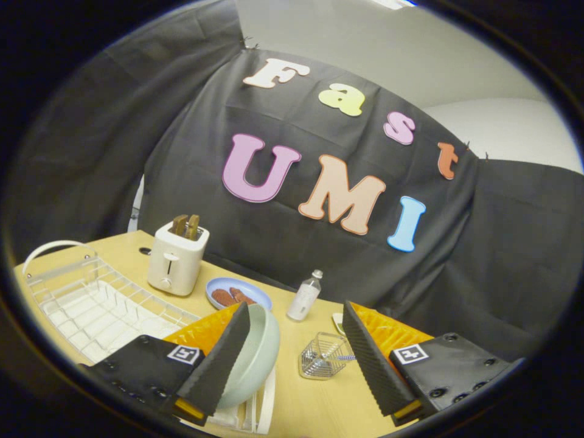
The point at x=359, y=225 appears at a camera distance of 88.1 centimetres.
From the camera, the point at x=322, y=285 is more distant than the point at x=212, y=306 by 40.6 centimetres.
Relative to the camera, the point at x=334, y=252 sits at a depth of 87.5 centimetres.
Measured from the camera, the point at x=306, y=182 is 86.0 centimetres away.
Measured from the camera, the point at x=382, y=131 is 89.4 centimetres away.
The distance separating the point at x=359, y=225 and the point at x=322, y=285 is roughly 36.4 centimetres.
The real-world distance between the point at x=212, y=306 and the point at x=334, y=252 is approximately 59.0 centimetres.
